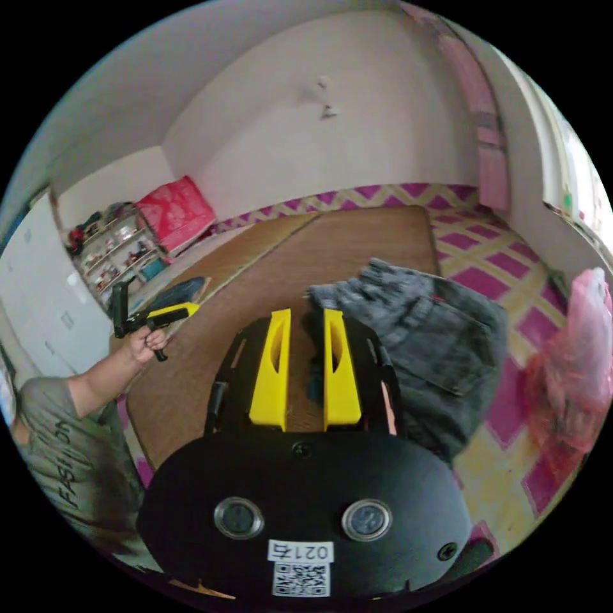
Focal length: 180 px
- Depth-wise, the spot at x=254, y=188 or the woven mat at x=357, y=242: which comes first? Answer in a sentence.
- The woven mat at x=357, y=242 is the nearer one.
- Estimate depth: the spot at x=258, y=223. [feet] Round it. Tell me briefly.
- Close to 7 feet.
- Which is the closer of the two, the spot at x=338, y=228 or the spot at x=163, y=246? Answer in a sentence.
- The closer one is the spot at x=338, y=228.
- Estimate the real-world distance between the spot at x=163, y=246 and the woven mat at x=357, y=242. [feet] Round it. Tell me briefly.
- Approximately 9 feet.
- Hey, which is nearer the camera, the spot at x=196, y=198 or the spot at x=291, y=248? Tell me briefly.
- The spot at x=291, y=248.
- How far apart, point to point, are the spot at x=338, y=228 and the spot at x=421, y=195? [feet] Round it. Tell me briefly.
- 3 feet or so.
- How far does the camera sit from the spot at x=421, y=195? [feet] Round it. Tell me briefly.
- 4 feet from the camera.
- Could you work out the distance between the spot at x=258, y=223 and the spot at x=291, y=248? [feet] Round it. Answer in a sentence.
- They're about 5 feet apart.
